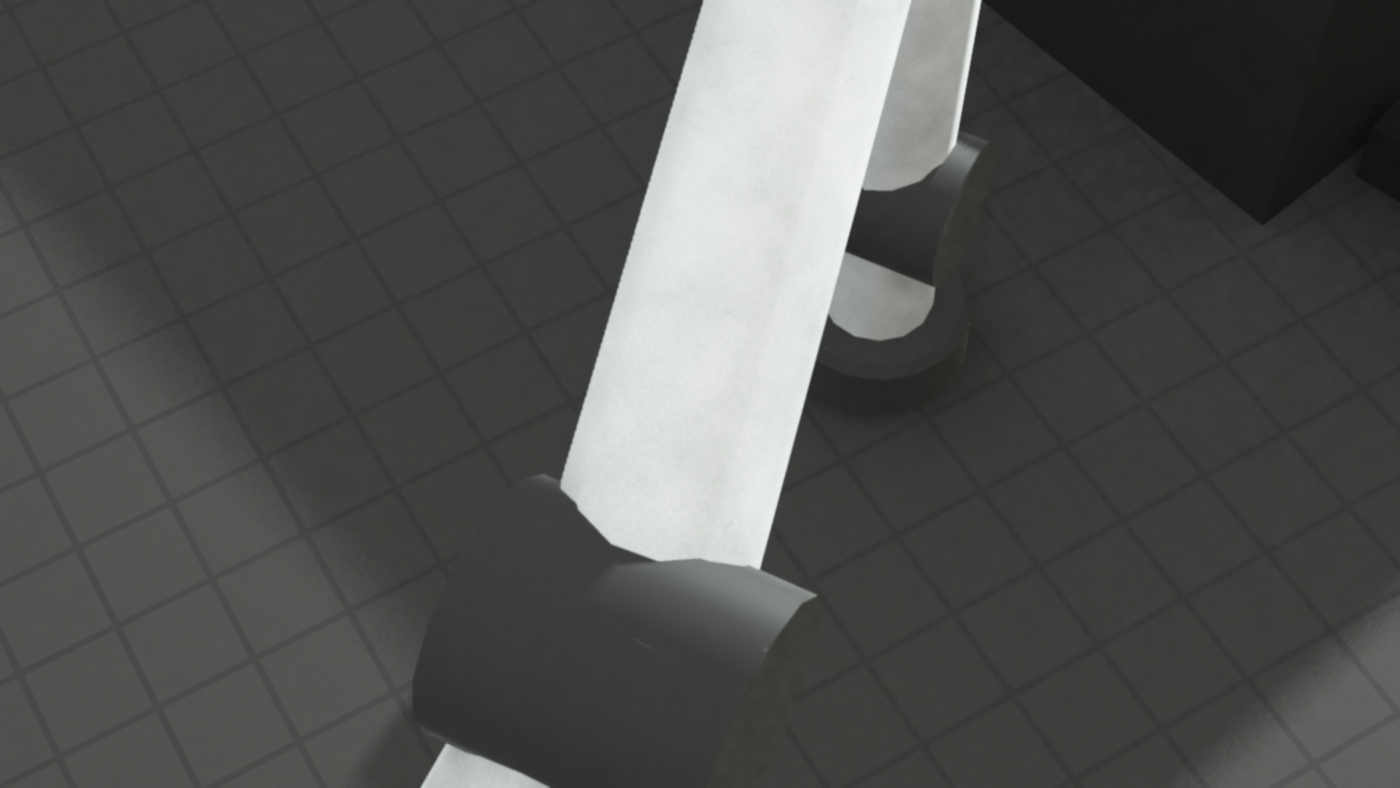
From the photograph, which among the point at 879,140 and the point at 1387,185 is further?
the point at 1387,185

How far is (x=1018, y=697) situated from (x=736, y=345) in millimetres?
451

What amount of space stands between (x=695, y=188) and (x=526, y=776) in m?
0.131

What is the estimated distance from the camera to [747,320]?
1.624 ft

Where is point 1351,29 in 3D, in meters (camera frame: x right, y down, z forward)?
(0.263, -0.147, 0.942)

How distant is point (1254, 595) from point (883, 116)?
25.3 cm

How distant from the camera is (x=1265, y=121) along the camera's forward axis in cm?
98.5

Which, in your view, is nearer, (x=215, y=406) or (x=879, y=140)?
(x=879, y=140)

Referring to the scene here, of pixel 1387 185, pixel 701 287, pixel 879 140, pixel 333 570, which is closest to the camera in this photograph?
pixel 701 287

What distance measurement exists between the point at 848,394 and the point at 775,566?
0.262 ft

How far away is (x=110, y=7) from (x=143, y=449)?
251mm

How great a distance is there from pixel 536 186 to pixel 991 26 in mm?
230

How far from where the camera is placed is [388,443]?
976 mm

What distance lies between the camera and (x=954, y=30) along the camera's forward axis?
0.820 meters

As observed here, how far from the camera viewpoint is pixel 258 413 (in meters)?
0.984

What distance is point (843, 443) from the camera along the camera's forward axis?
97.3cm

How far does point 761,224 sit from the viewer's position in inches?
19.71

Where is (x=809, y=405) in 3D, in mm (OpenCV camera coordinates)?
(46, 5, 983)

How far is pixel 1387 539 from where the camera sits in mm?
945

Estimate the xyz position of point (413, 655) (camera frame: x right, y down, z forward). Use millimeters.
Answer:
(-113, 104, 922)

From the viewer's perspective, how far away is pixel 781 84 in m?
0.510

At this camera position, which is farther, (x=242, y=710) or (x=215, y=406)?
(x=215, y=406)

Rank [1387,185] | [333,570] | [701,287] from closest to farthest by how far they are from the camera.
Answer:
[701,287]
[333,570]
[1387,185]
